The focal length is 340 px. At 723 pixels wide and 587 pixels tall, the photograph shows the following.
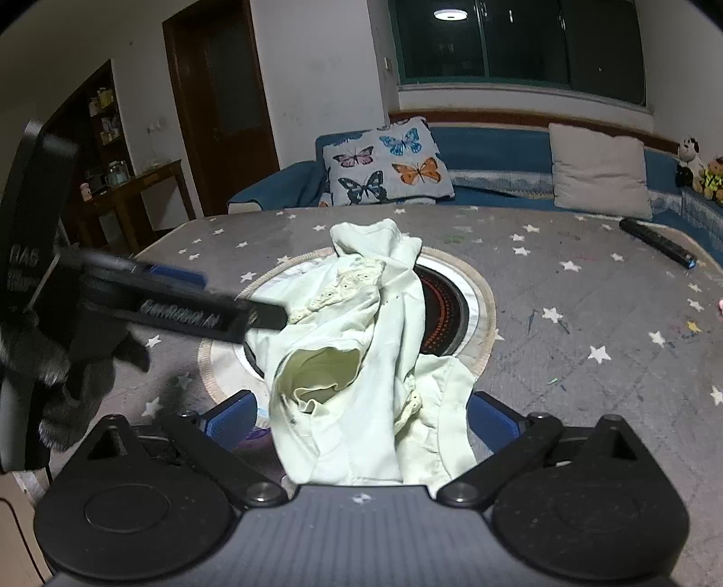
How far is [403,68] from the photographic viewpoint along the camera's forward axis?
6.844 ft

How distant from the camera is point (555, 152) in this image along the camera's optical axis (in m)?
1.395

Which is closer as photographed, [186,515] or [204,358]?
[186,515]

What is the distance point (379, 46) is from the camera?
1.609 metres

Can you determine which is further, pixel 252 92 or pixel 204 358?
pixel 252 92

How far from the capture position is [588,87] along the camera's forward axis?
1661 mm

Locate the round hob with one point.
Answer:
(439, 302)

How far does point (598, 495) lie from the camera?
45mm

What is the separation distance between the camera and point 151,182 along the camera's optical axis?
2087mm

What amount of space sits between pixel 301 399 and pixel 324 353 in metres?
0.039

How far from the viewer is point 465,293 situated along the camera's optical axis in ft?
1.151

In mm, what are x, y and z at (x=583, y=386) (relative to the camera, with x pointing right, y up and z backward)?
(176, -58, -222)

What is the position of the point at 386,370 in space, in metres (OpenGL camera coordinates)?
(0.014, -0.034, -0.198)

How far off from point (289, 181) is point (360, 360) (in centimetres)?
162.1

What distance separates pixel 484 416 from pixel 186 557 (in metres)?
0.111

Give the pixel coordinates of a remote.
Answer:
[655, 242]

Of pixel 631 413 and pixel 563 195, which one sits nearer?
pixel 631 413

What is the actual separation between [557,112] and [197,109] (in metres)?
2.714

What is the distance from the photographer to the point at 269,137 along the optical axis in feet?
6.669
